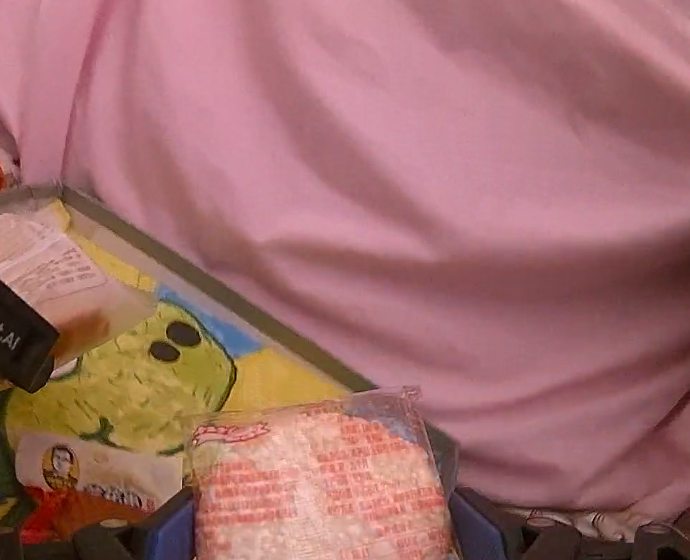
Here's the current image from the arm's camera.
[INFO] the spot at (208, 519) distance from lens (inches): 5
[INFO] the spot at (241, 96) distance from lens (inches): 14
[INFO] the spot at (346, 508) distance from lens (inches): 5
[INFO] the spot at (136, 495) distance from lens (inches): 8
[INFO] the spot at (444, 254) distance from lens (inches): 13
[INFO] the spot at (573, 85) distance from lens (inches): 14
